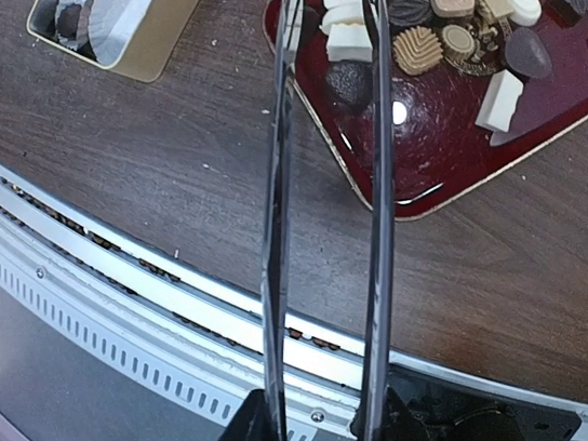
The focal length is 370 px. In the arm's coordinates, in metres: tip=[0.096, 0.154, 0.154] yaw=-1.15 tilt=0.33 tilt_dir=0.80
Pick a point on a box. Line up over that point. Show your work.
Box: pixel (144, 56)
Spot straight below the gripper: (350, 266)
Offset right in the picture ≈ -0.128 m
Offset up in the picture ≈ 0.143 m
Picture right, in the arm's axes = (cos(yaw), sin(yaw)) = (cos(-1.15), sin(-1.15)) = (0.408, -0.913)
Picture up, in the arm's axes = (-sin(yaw), cos(yaw)) = (0.913, 0.408)
Move = offset right * picture right + offset up * picture up = -0.128 * (0.408, -0.913) + 0.143 * (0.913, 0.408) = (0.078, 0.175) m
Goal = tip + move = (0.096, 0.154) + (0.078, 0.175) = (0.174, 0.329) m
Length of the move = sqrt(0.078^2 + 0.175^2) = 0.192 m
Lined up to begin with (within 0.02 m)? 0.192 >= 0.02, so no
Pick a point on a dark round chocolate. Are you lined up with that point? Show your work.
Dark round chocolate: pixel (348, 78)
Spot straight below the gripper: (350, 266)
Offset right in the picture ≈ 0.002 m
Offset up in the picture ≈ 0.116 m
Picture right, in the arm's axes = (cos(yaw), sin(yaw)) = (cos(-1.15), sin(-1.15)) = (0.408, -0.913)
Picture up, in the arm's axes = (-sin(yaw), cos(yaw)) = (0.913, 0.408)
Move = offset right * picture right + offset up * picture up = 0.002 * (0.408, -0.913) + 0.116 * (0.913, 0.408) = (0.107, 0.046) m
Goal = tip + move = (0.096, 0.154) + (0.107, 0.046) = (0.203, 0.200) m
Length of the move = sqrt(0.107^2 + 0.046^2) = 0.116 m
Lined up (within 0.02 m)? 0.116 >= 0.02, so no
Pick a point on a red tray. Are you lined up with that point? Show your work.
Red tray: pixel (446, 157)
Spot straight below the gripper: (350, 266)
Offset right in the picture ≈ 0.062 m
Offset up in the picture ≈ 0.071 m
Picture right, in the arm's axes = (cos(yaw), sin(yaw)) = (cos(-1.15), sin(-1.15)) = (0.408, -0.913)
Picture up, in the arm's axes = (-sin(yaw), cos(yaw)) = (0.913, 0.408)
Move = offset right * picture right + offset up * picture up = 0.062 * (0.408, -0.913) + 0.071 * (0.913, 0.408) = (0.090, -0.028) m
Goal = tip + move = (0.096, 0.154) + (0.090, -0.028) = (0.186, 0.126) m
Length of the move = sqrt(0.090^2 + (-0.028)^2) = 0.094 m
Lined up (within 0.02 m)? 0.094 >= 0.02, so no
